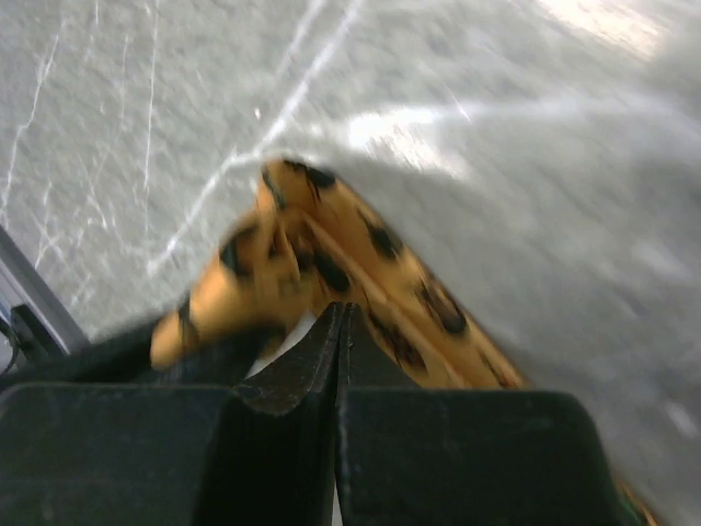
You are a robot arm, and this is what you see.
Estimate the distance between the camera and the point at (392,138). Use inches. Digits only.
5.3
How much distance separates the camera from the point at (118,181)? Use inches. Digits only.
9.2
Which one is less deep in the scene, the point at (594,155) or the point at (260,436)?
point at (260,436)
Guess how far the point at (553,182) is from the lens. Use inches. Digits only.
4.4
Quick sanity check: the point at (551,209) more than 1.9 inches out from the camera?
Yes.
